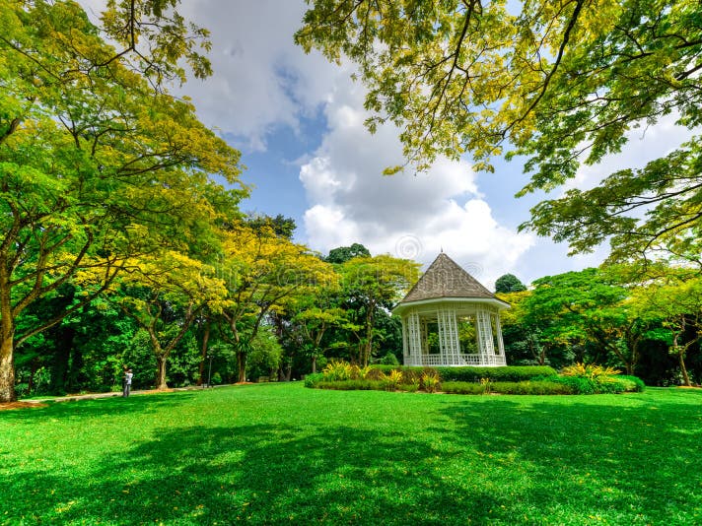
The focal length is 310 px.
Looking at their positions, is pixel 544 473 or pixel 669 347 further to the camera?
pixel 669 347

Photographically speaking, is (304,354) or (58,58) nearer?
(58,58)

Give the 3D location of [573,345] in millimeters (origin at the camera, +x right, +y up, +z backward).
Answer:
(17284, -6432, -24318)

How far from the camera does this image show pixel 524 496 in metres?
3.16

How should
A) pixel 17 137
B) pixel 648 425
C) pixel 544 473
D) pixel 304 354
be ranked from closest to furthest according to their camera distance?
pixel 544 473
pixel 648 425
pixel 17 137
pixel 304 354

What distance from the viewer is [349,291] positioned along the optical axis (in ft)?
83.8

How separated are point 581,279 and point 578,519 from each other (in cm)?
1757

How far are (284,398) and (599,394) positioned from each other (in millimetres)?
11154

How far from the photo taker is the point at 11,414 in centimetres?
803

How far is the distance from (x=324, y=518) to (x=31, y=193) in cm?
810

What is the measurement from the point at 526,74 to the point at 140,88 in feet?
26.8

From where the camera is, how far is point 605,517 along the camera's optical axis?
9.32 ft

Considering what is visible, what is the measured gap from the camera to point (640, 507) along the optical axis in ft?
9.86

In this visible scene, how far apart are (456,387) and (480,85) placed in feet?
33.4

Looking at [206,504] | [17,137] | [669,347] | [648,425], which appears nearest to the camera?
[206,504]

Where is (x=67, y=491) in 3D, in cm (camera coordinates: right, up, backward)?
(-306, -246, -328)

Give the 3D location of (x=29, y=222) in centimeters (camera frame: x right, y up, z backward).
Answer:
(-874, 110, -826)

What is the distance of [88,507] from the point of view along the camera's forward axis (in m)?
2.95

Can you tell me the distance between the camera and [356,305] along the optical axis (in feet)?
91.1

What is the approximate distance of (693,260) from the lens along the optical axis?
8919 millimetres

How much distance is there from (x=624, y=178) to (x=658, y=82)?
1758 mm

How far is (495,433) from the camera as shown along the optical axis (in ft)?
18.2

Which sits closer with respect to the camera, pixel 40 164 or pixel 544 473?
pixel 544 473
